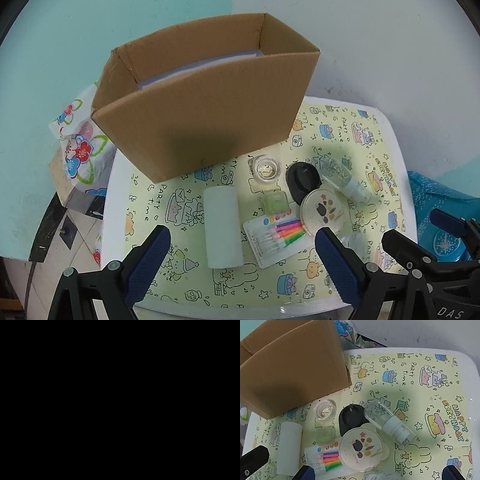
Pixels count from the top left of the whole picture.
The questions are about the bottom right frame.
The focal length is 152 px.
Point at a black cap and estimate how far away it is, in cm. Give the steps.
Position in the image: (351, 416)
Opposite edges: (338, 423), (364, 410)
Size in the image = √((364 - 338)² + (423 - 410)²) = 29 px
Actual size ≈ 5.2 cm
Depth = focal length · actual size / size in the image = 152 · 5.2 / 29 = 27.3 cm
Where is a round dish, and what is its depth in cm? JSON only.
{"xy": [361, 449], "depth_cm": 24.7}
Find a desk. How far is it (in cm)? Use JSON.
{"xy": [476, 407], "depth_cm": 25.1}
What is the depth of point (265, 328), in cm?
24.5
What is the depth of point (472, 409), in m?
0.25
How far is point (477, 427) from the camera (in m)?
0.24
